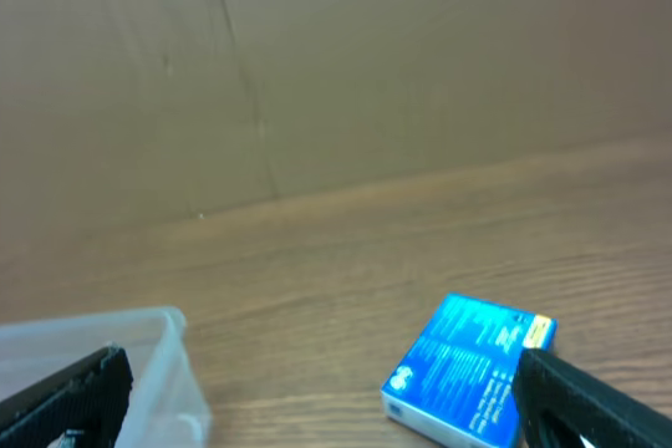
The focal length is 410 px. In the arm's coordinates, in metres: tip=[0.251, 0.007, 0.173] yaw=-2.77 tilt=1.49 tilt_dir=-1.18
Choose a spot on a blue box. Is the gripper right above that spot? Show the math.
Blue box: at (446, 391)
Spot straight below the gripper: below the picture
Error right in the picture ~ 0.053 m
Error up in the picture ~ 0.107 m
Picture right, in the arm's axes = (cos(yaw), sin(yaw)) = (cos(-2.77), sin(-2.77)) = (-0.932, -0.363)
Picture up, in the arm's axes = (-sin(yaw), cos(yaw)) = (0.363, -0.932)
Move = error right * picture right + error up * picture up = 0.053 * (-0.932, -0.363) + 0.107 * (0.363, -0.932) = (-0.011, -0.119) m
New position = tip + move = (0.251, 0.007) + (-0.011, -0.119) = (0.240, -0.112) m
Length of the move = sqrt((-0.011)**2 + (-0.119)**2) = 0.120 m
Lined up (within 0.02 m)? 0.120 >= 0.02, so no
